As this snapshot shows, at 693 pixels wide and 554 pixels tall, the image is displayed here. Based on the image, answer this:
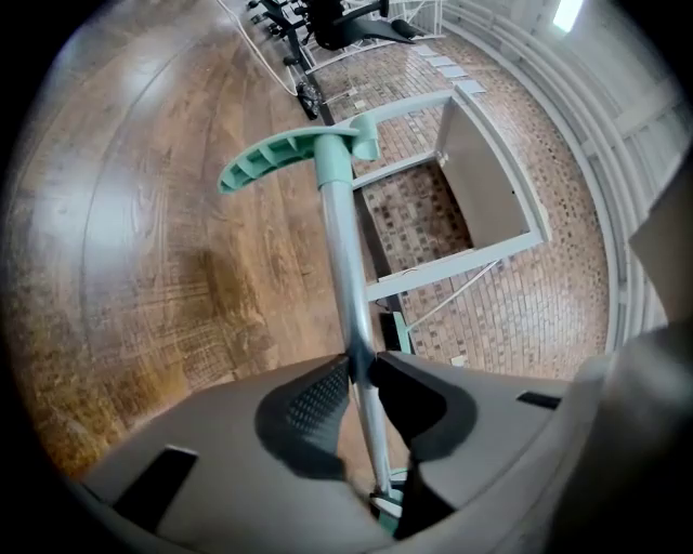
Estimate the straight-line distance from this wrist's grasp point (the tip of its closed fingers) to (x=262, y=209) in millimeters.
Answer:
200

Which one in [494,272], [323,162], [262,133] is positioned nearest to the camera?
[323,162]

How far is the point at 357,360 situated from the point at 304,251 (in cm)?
22.2

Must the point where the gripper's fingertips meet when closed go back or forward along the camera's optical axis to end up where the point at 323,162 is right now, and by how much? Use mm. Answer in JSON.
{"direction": "back", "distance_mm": 31}

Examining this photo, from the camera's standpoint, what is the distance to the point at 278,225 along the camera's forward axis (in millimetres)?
216

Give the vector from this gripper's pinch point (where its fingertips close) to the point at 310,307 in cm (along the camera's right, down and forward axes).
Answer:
(-7.1, -0.2, 12.6)

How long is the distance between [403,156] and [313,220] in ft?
3.597

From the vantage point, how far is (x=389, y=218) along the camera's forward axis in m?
1.078

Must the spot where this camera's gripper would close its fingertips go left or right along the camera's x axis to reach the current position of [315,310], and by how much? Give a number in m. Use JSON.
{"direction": "left", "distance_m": 0.065}

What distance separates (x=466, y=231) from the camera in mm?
954

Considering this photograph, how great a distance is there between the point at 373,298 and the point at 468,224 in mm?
827

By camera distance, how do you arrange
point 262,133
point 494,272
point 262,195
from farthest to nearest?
point 494,272 > point 262,133 > point 262,195

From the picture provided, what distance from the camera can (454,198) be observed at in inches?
37.66

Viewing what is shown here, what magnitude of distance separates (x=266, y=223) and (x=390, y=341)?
2.310 ft

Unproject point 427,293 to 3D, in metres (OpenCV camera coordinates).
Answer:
(0.507, 0.136, 1.045)

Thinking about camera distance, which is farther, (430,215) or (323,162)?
(430,215)

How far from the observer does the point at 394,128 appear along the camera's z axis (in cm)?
100.8

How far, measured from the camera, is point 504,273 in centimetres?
89.8

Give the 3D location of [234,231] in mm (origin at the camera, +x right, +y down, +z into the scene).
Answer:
(-120, -44, 142)

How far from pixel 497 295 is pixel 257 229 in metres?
1.370

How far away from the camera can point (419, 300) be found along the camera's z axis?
105.8 cm

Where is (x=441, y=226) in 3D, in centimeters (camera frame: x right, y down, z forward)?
(59.7, -31.7, 99.6)

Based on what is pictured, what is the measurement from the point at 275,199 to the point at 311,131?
176 millimetres

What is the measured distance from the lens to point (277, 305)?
17.5 cm

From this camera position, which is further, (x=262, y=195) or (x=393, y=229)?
(x=393, y=229)

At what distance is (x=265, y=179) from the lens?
209 millimetres

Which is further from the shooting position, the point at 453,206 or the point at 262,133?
the point at 453,206
